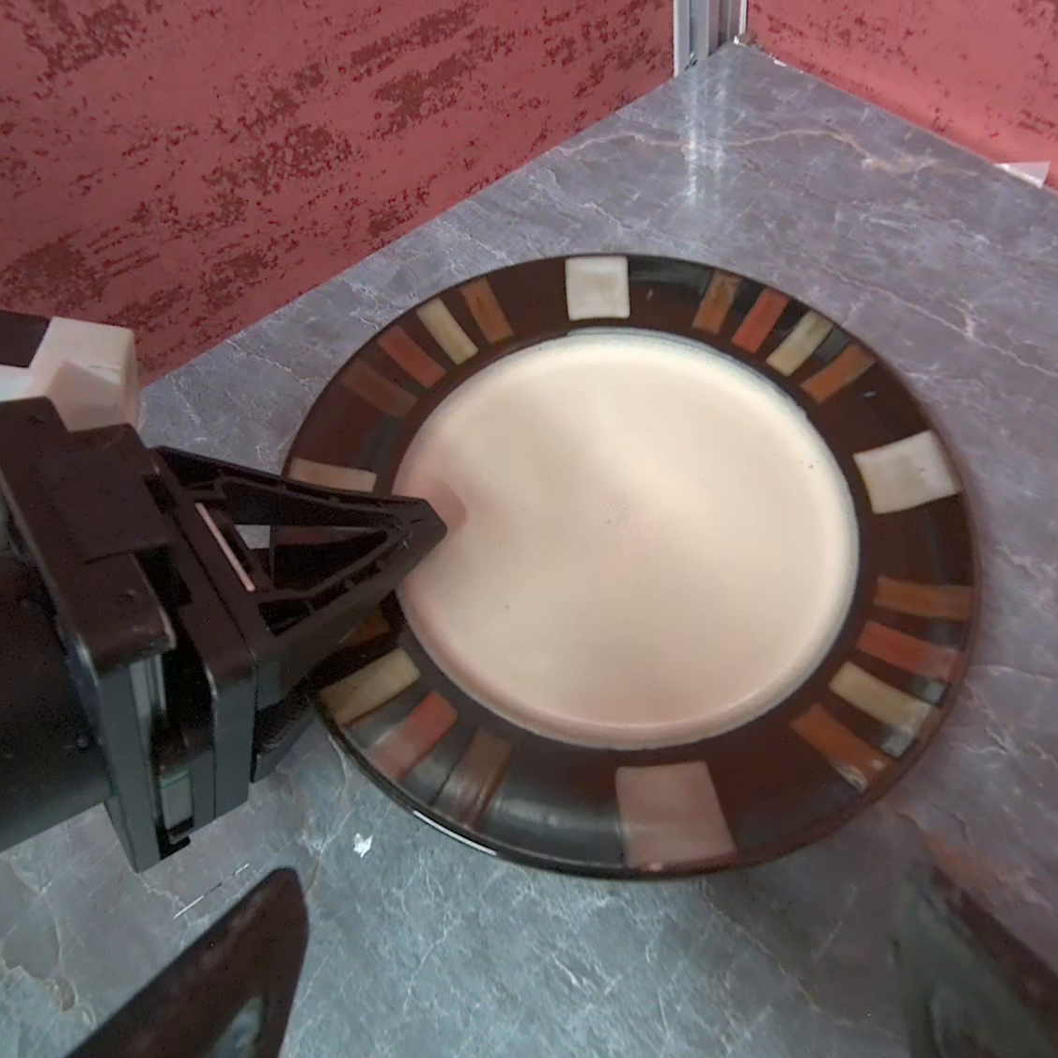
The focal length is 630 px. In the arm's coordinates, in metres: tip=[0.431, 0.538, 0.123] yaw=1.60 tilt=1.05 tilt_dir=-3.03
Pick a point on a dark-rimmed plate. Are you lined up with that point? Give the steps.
Dark-rimmed plate: at (627, 546)
Going straight down, the gripper lands at: (631, 946)
Error right in the image ≈ 0.004 m
Error up in the image ≈ 0.114 m
Image right, in the arm's axes = (cos(yaw), sin(yaw)) = (cos(1.60), sin(1.60)) = (-0.029, 1.000)
Image up, in the arm's axes = (-sin(yaw), cos(yaw)) = (-1.000, -0.029)
Move = error right · image right + error up · image up = 0.004 · (-0.029, 1.000) + 0.114 · (-1.000, -0.029) = (-0.114, 0.001) m
Goal = tip + move = (0.431, 0.538) + (-0.114, 0.001) = (0.317, 0.539) m
Distance to move = √((-0.114)² + 0.001²) = 0.114 m
Lined up (within 0.02 m)? 0.114 ≥ 0.02, so no
